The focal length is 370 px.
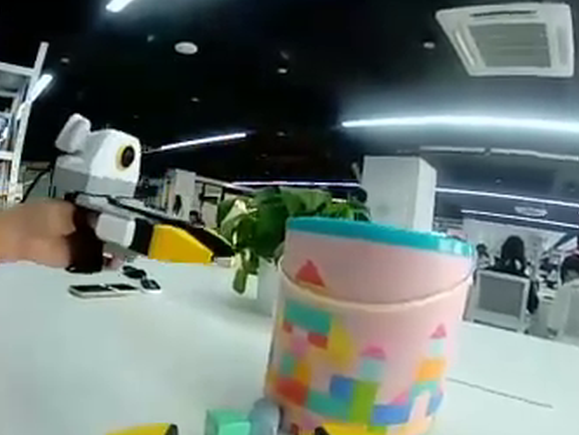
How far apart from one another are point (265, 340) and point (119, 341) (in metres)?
0.25

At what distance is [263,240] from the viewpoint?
0.75 m

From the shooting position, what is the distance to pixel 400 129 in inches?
191.31

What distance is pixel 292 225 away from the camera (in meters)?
0.35

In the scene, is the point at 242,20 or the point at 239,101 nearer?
the point at 242,20

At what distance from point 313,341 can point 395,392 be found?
3.37 inches

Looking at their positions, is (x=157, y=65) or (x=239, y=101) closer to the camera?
(x=157, y=65)

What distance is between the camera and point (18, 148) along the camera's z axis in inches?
66.96

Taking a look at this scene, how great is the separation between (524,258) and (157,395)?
9.558 ft

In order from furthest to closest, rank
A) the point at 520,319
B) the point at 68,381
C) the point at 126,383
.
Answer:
the point at 520,319 → the point at 126,383 → the point at 68,381

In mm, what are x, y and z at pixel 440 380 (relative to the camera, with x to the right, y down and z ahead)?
(148, 146, 299)

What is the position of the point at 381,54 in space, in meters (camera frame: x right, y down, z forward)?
(0.865, -1.470, 3.002)

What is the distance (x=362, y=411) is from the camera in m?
0.28

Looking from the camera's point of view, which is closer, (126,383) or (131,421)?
(131,421)

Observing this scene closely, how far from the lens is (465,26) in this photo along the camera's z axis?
6.705ft

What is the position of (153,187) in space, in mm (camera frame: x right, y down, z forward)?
(-2181, -531, 5647)

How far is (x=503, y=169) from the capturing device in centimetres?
526.8

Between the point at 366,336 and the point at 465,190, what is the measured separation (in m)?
6.40

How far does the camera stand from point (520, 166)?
492.0cm

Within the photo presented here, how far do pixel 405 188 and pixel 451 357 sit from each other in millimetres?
5104

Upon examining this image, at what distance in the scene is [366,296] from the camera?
0.28 metres

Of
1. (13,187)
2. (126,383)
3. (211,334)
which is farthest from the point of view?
(13,187)

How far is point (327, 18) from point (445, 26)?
95.2cm
